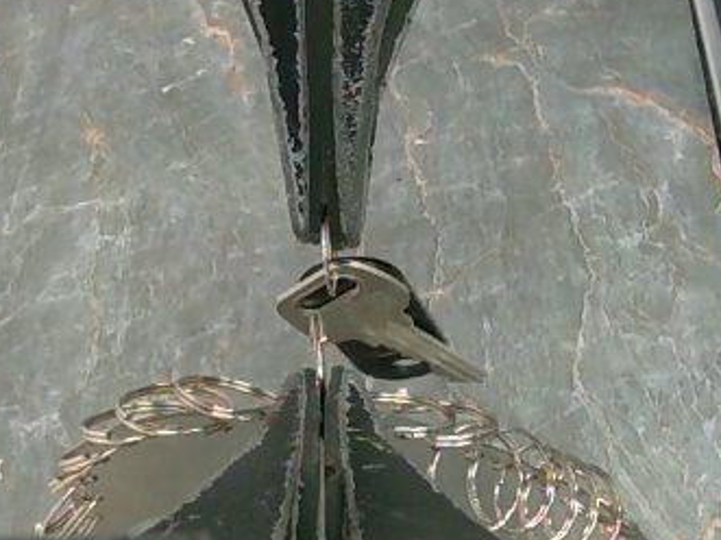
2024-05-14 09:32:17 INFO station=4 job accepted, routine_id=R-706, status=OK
### How far is the surface at (14, 20) from where the picture was taken in m?
0.661 m.

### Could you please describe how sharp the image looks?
Slightly soft and grainy

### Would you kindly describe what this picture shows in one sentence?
A silver key hangs from a thin ring at dark gripper fingers, with many wire rings lower down and a grey-green veined surface behind.

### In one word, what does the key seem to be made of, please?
Metal

### At what distance from the camera does the small key at (362, 316) appear in m?
0.173 m.

### Is the surface at (33, 120) or the surface at (264, 332) the nearer one?
The surface at (264, 332).

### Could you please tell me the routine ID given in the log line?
R-706

### Report the depth value at the surface at (3, 55). (in m)
0.634 m.

